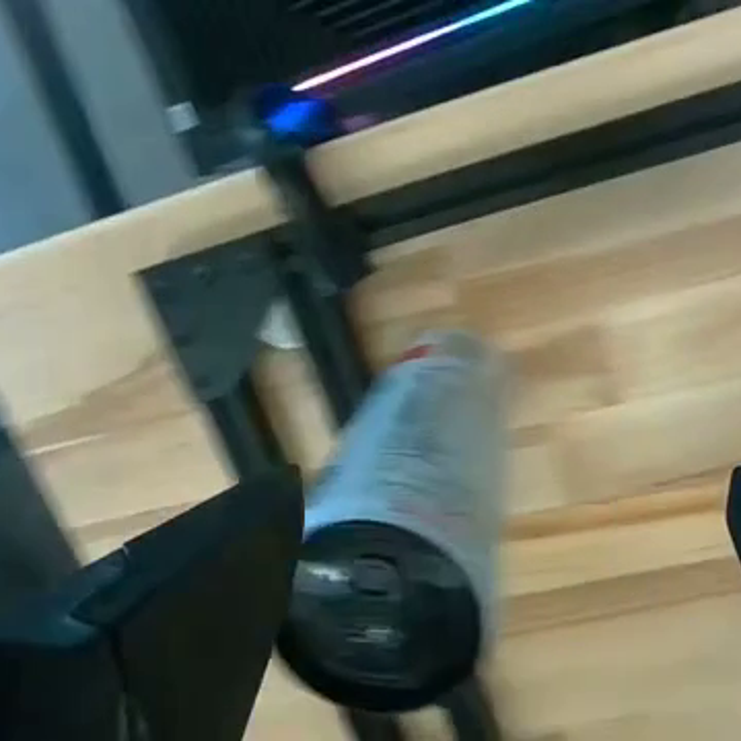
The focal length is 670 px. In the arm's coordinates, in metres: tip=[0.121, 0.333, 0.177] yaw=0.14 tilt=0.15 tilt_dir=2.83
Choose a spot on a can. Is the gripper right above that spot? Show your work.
Can: at (385, 637)
Going straight down, the gripper lands at: (542, 302)
Error right in the picture ≈ -0.032 m
Error up in the picture ≈ -0.052 m
Picture right, in the arm's axes = (cos(yaw), sin(yaw)) = (cos(0.14), sin(0.14)) = (0.990, 0.140)
Picture up, in the arm's axes = (-sin(yaw), cos(yaw)) = (-0.140, 0.990)
Move = error right × picture right + error up × picture up = -0.032 × (0.990, 0.140) + (-0.052) × (-0.140, 0.990) = (-0.024, -0.056) m
New position = tip + move = (0.121, 0.333) + (-0.024, -0.056) = (0.097, 0.277) m
Length of the move = √((-0.024)² + (-0.056)²) = 0.061 m
Lined up (within 0.02 m)? 0.061 ≥ 0.02, so no
